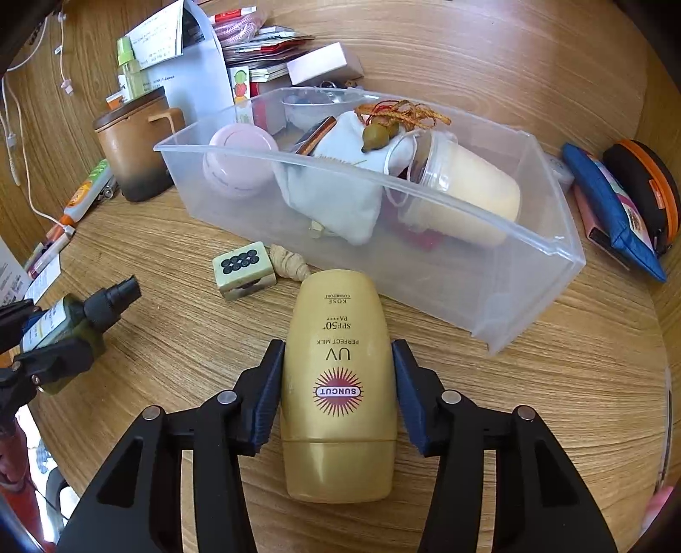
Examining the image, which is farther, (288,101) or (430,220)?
(288,101)

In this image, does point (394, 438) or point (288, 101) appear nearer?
point (394, 438)

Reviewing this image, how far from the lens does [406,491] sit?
0.085m

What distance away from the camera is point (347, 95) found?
0.202m

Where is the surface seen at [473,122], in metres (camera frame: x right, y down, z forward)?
(0.113, -0.132, 0.166)

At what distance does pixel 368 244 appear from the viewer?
11.9 cm

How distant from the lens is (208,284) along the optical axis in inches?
6.13

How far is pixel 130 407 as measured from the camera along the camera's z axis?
4.02 inches

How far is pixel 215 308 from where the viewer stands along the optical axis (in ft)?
0.474

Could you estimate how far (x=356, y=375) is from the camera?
95 millimetres

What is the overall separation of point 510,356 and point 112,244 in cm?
33.4

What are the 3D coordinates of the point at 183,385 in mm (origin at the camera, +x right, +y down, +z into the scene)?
(-81, 54, 114)

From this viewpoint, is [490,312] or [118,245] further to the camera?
[118,245]

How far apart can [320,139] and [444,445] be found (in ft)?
0.633

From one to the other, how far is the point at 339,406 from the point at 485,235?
3.14 inches

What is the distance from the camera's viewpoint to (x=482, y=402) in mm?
107

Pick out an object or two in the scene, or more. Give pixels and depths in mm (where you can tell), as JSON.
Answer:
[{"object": "blue pouch", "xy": [613, 212]}, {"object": "clear plastic bin", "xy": [531, 263]}, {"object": "yellow sunscreen bottle", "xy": [338, 383], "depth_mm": 92}, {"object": "cream cup", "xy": [472, 191], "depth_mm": 124}, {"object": "mahjong tile", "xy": [245, 272], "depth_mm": 140}, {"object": "black-orange case", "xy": [647, 183]}]

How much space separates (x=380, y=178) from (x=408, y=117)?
0.282 ft
